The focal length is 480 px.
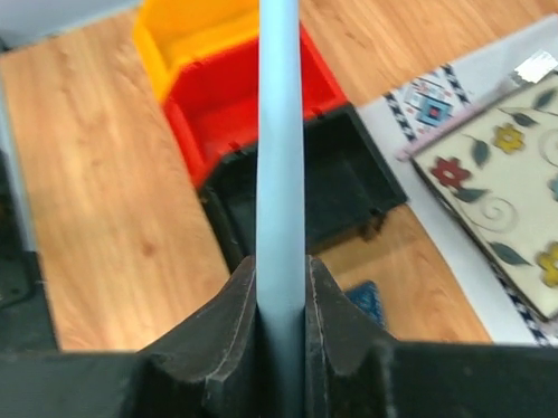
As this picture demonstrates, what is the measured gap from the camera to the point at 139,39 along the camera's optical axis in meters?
0.58

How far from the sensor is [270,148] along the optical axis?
0.365 ft

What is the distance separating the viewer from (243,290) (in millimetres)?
111

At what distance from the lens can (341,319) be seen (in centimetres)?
9.3

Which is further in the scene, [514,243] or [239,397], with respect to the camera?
[514,243]

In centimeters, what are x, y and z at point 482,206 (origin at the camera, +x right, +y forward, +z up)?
(21.0, 49.3, 0.3)

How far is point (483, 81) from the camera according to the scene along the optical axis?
1.827 feet

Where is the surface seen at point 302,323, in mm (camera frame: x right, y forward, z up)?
(5, 104, -25)

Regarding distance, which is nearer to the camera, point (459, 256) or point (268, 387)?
point (268, 387)

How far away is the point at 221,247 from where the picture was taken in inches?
18.82

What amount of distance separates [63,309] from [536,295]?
47.3 centimetres

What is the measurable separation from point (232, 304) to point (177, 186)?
458mm

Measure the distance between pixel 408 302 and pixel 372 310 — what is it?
0.05m

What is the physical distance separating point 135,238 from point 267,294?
44.9 centimetres

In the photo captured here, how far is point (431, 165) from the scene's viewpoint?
51.0 centimetres

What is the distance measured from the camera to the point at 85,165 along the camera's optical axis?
565mm

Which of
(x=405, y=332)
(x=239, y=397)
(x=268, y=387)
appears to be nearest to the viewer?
(x=239, y=397)

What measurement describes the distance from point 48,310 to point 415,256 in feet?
1.27

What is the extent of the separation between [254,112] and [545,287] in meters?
0.36

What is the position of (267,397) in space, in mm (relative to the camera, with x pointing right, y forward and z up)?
(-2, 101, -40)

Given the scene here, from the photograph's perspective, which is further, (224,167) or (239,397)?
(224,167)

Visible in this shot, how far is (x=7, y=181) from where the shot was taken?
55.8cm

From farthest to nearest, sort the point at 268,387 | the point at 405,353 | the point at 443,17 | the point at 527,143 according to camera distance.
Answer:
the point at 443,17
the point at 527,143
the point at 268,387
the point at 405,353
